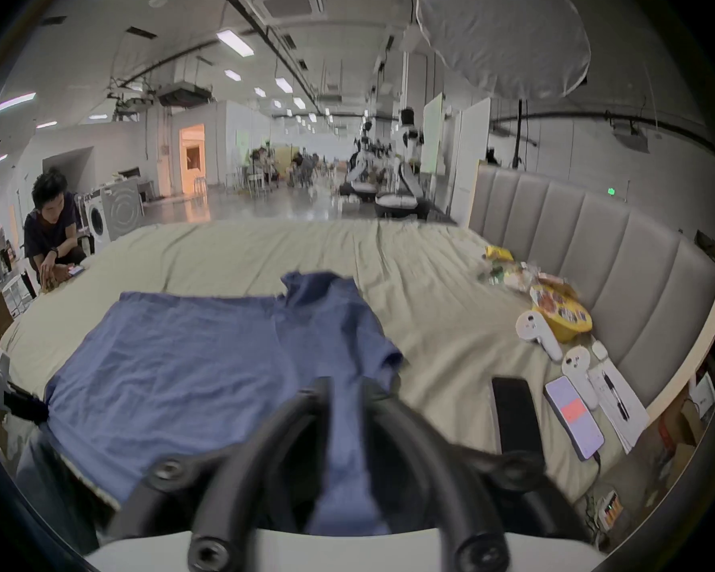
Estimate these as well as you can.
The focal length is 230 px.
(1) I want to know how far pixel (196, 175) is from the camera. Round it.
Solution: 539 centimetres
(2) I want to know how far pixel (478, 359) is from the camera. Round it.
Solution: 35 centimetres
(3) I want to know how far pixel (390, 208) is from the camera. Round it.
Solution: 272 centimetres
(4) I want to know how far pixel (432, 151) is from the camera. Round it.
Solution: 321 centimetres
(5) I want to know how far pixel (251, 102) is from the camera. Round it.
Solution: 524 centimetres
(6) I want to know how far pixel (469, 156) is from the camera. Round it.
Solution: 245 centimetres
